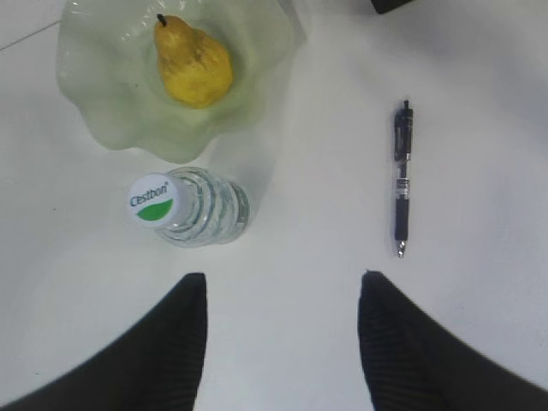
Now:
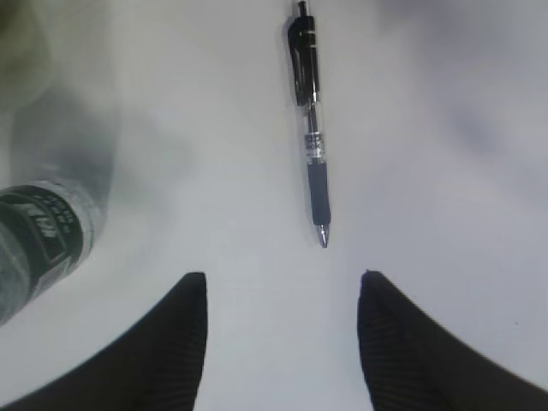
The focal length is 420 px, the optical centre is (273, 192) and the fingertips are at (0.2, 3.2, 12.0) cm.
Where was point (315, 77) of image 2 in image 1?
[409, 144]
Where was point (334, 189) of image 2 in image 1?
[412, 219]
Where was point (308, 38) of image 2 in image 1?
[408, 121]
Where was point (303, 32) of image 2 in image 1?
[405, 117]
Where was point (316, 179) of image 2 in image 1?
[400, 209]
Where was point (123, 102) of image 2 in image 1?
[284, 148]
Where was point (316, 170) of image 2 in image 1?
[402, 203]
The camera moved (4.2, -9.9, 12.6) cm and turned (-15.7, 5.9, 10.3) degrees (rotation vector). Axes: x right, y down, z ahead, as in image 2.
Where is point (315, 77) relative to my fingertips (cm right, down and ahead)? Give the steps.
Same point in image 1: (409, 144)
Lens distortion: small
Without the rotation = (409, 144) rotated by (15.7, -5.9, -10.3) degrees = (349, 2)
Parallax in y = 2 − 77 = -75 px
Pixels from centre = 2 − 192 = -190 px
Depth = (focal length × move down − pixels from centre × move ahead) ÷ parallax = (420 × (-9.9) − (-190) × 12.6) ÷ (-75) = (-4158 − (-2394)) ÷ (-75) = -1764 ÷ (-75) = 23.5 cm
Right of the camera = (x − centre x) × depth ÷ focal length = (315 − 273) × 23.5 ÷ 420 = 2.4 cm
Down from the camera = (y − centre y) × depth ÷ focal length = (77 − 192) × 23.5 ÷ 420 = -6.4 cm
From the fingertips = (right, down, depth) − fingertips = (2.4, -6.4, 23.5) − (0.2, 3.2, 12.0) = (2.2, -9.6, 11.5) cm
If I closed now, would that point be between the fingertips? no
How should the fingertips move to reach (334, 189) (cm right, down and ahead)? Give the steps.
Same point in image 1: (412, 219)
Lens distortion: small
Without the rotation = (412, 219) rotated by (15.7, -5.9, -10.3) degrees = (361, 82)
Parallax in y = 82 − 189 = -107 px
Pixels from centre = 82 − 192 = -110 px
Depth = (focal length × move down − pixels from centre × move ahead) ÷ parallax = (420 × (-9.9) − (-110) × 12.6) ÷ (-107) = (-4158 − (-1386)) ÷ (-107) = -2772 ÷ (-107) = 25.9 cm
Right of the camera = (x − centre x) × depth ÷ focal length = (334 − 273) × 25.9 ÷ 420 = 3.8 cm
Down from the camera = (y − centre y) × depth ÷ focal length = (189 − 192) × 25.9 ÷ 420 = -0.2 cm
From the fingertips = (right, down, depth) − fingertips = (3.8, -0.2, 25.9) − (0.2, 3.2, 12.0) = (3.6, -3.4, 13.9) cm
If I closed now, would that point be between the fingertips? no
